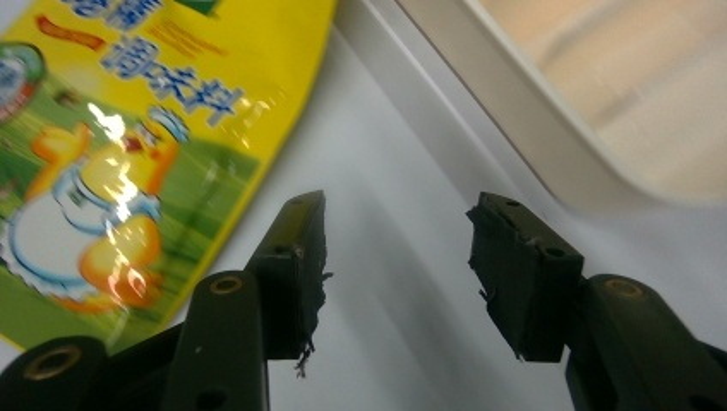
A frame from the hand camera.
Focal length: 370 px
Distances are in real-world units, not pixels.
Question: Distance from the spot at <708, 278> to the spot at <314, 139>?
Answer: about 17.1 cm

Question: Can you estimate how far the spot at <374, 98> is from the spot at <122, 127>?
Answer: about 10.4 cm

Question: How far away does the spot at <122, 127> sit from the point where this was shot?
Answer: about 14.6 cm

